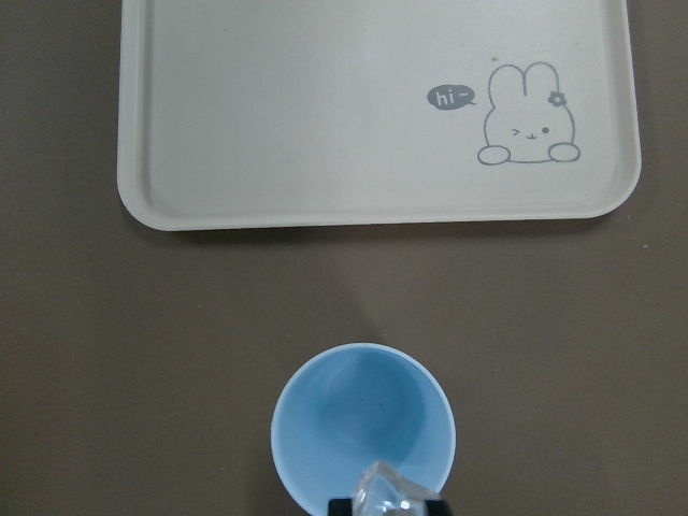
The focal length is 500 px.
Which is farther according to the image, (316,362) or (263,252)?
(263,252)

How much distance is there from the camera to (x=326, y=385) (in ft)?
0.919

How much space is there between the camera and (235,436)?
0.962ft

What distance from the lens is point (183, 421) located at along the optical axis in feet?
0.971

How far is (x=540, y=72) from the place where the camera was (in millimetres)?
303

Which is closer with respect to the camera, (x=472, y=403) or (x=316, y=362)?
(x=316, y=362)

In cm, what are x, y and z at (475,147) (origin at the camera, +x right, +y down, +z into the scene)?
(7.9, -6.6, 30.1)

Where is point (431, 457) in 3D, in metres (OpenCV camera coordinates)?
(0.040, 0.094, 0.231)

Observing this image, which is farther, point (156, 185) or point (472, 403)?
point (156, 185)

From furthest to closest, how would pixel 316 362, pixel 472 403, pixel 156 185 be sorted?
pixel 156 185, pixel 472 403, pixel 316 362

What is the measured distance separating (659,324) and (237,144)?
273mm

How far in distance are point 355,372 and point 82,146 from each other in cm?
22.3

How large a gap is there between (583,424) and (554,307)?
0.221ft

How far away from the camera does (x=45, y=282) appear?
0.309m

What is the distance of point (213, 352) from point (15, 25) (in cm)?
25.5

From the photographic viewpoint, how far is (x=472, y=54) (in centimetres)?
30.7

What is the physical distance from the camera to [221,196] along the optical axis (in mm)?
308

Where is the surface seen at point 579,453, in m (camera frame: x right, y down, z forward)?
(0.133, 0.112, 0.281)

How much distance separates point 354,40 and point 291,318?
17.8 cm

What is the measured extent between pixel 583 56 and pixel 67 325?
35.7 cm

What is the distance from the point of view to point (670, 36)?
30.1 cm

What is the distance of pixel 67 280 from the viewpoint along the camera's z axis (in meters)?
0.309

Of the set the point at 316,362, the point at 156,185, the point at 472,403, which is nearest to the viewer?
the point at 316,362
